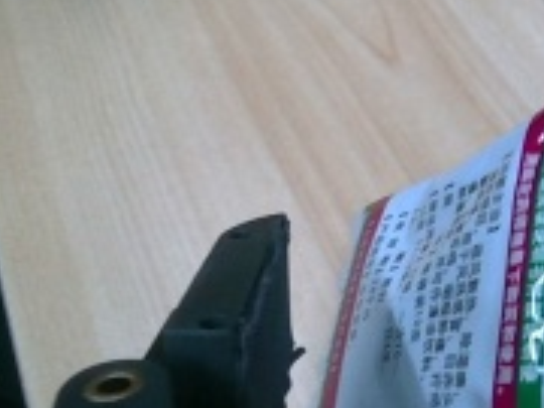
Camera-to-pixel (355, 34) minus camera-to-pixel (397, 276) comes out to 7.9 centimetres.
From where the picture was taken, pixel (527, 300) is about 7.8 centimetres away.
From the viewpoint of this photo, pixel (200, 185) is 18.4 centimetres away.
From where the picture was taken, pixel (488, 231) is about 8.8 centimetres away.
